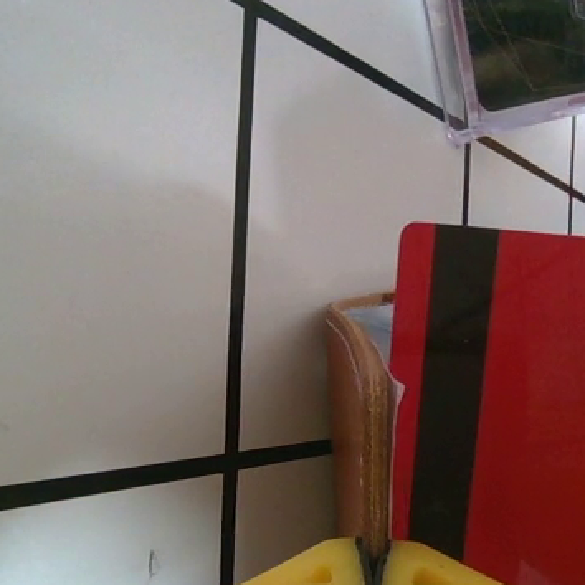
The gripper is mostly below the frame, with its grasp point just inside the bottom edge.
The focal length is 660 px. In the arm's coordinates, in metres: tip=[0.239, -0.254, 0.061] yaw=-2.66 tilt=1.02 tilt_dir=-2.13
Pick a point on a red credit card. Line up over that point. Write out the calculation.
Red credit card: pixel (562, 361)
Going straight down, the gripper lands at: (144, 514)
Gap right in the picture: about 0.016 m
Gap up in the picture: about 0.031 m
Picture right, in the arm's axes = (cos(yaw), sin(yaw)) = (cos(-2.66), sin(-2.66)) = (-0.886, -0.463)
Picture up, in the arm's axes = (-sin(yaw), cos(yaw)) = (0.463, -0.886)
Move = gap right * picture right + gap up * picture up = 0.016 * (-0.886, -0.463) + 0.031 * (0.463, -0.886) = (0.000, -0.035) m
Goal = tip + move = (0.239, -0.254) + (0.000, -0.035) = (0.239, -0.289) m
Distance to move = sqrt(0.000^2 + (-0.035)^2) = 0.035 m
Already lined up (within 0.02 m)? 0.035 >= 0.02, so no
